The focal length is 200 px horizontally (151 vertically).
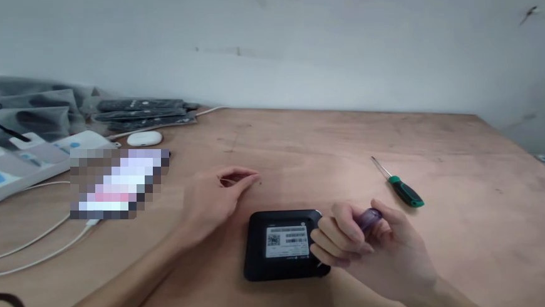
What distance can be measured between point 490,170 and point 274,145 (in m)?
0.491

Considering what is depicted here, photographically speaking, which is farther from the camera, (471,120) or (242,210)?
(471,120)

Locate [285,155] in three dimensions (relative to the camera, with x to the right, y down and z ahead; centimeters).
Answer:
(3.0, 0.4, 41.3)

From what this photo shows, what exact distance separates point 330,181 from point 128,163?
0.369 m

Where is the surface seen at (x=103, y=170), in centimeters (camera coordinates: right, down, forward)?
(-28.3, 3.9, 38.7)

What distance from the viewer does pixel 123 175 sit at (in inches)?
15.67

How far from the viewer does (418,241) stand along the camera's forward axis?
168mm

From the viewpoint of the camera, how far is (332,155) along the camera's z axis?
409 millimetres

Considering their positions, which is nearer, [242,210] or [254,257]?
[254,257]

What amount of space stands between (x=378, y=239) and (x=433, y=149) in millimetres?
381

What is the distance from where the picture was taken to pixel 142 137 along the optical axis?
455mm

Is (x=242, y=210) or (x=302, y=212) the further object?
(x=242, y=210)

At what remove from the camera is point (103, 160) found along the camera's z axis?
387 millimetres

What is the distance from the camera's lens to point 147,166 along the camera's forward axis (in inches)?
16.49

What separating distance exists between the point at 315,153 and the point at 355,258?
0.262 m

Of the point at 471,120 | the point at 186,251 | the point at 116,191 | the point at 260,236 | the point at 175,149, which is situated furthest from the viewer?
the point at 471,120

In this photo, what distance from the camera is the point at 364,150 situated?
42.2 centimetres

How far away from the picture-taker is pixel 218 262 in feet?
0.914

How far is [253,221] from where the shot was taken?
299mm

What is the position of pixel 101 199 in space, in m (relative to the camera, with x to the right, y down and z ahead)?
(-0.283, 0.103, 0.383)

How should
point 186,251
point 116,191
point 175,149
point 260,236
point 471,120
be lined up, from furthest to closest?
point 471,120
point 175,149
point 116,191
point 260,236
point 186,251

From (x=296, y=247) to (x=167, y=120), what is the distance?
436mm

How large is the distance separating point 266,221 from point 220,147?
233mm
